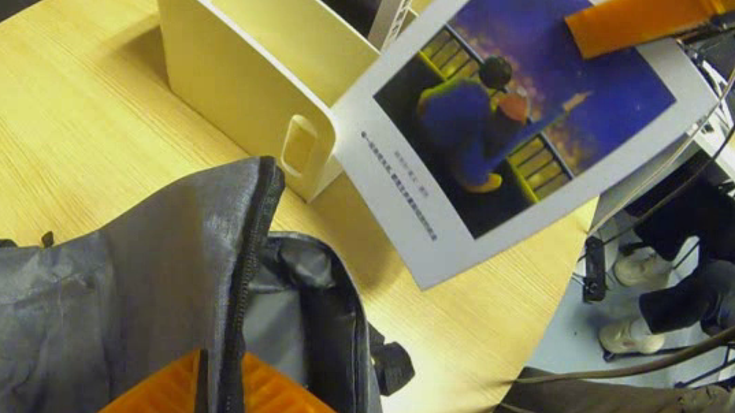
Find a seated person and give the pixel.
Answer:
(708, 257)

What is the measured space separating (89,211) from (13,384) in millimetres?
192

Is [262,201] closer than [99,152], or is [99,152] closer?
[262,201]

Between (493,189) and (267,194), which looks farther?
(493,189)

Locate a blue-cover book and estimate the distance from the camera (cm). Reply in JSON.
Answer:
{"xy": [515, 93], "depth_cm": 22.9}

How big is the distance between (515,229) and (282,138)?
213 millimetres

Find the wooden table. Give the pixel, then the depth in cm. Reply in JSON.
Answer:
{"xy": [23, 121], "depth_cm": 34.5}

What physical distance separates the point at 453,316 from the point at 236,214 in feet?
1.08

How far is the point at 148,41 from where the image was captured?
44.9 cm

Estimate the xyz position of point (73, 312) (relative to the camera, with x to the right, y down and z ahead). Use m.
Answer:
(-0.212, 0.096, 0.264)

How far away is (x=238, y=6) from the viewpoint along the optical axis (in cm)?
38.3

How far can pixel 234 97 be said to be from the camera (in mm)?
359

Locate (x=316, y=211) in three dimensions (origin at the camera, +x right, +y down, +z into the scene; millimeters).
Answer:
(-48, 5, 420)

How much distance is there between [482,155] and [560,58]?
78 millimetres

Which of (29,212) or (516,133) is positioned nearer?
(516,133)

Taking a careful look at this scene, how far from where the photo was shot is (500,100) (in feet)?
0.77

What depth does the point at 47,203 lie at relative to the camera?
321 mm

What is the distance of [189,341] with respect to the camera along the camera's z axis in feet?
0.48

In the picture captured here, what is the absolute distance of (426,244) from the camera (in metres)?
0.28

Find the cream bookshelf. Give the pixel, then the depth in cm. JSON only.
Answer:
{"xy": [227, 52], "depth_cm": 31.2}

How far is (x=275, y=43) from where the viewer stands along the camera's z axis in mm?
400

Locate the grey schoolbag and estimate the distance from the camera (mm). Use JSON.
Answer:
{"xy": [51, 339], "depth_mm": 247}
